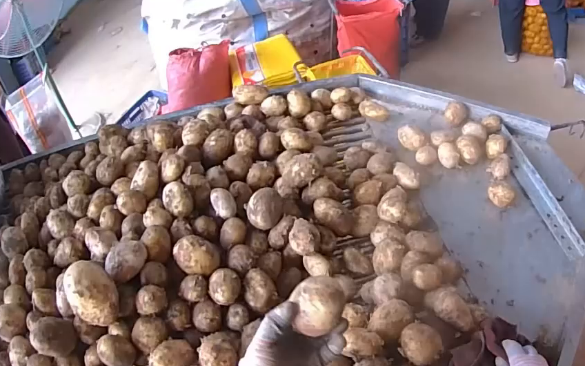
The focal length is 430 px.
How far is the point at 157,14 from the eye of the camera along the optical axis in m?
2.34

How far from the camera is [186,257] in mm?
716

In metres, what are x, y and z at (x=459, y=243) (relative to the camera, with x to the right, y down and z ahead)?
(0.351, 0.132, 0.847)

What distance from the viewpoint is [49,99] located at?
2138mm

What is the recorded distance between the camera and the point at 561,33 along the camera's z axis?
7.172 ft

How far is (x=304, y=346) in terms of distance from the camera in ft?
1.59

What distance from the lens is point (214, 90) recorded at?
5.924ft

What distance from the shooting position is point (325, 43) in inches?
92.29

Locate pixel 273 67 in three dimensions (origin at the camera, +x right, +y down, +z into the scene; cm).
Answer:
(-10.1, -49.4, 181.5)

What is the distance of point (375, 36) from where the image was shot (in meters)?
1.85

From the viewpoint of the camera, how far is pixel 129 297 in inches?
26.48
